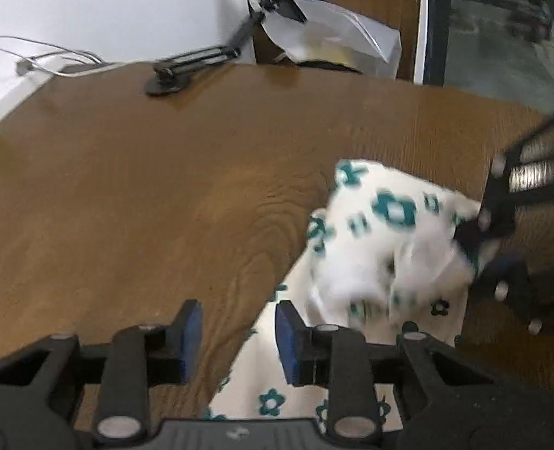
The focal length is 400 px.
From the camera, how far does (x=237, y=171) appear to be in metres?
0.35

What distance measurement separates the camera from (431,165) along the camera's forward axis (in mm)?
336

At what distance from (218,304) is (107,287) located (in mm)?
90

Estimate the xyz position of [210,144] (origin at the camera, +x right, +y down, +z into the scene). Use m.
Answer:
(-0.063, -0.077, 0.386)

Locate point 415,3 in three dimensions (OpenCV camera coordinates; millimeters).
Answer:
(283, -435, 695)

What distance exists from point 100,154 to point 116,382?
0.38 m

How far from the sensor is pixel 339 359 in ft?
0.29

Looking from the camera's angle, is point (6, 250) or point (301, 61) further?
point (301, 61)

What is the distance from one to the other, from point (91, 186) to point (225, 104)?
16.8cm

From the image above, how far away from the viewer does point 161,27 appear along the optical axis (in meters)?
0.86

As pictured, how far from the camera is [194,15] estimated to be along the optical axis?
96.3cm

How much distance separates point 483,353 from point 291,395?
0.13 m

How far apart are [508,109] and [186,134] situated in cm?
34.6

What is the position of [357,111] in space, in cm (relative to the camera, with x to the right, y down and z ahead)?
(8.2, -11.4, 39.8)

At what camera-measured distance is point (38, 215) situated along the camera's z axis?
0.35 metres

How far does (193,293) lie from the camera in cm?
27.7

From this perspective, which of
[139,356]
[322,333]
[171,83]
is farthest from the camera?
[171,83]

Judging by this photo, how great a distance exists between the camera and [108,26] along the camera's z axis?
2.345 feet

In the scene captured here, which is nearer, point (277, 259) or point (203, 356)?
point (203, 356)

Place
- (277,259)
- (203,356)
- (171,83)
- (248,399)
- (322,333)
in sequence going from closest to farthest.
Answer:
(322,333) → (248,399) → (203,356) → (277,259) → (171,83)

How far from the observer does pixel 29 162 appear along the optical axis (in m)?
0.41

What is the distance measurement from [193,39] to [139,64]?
509 mm

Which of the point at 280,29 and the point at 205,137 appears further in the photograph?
the point at 280,29
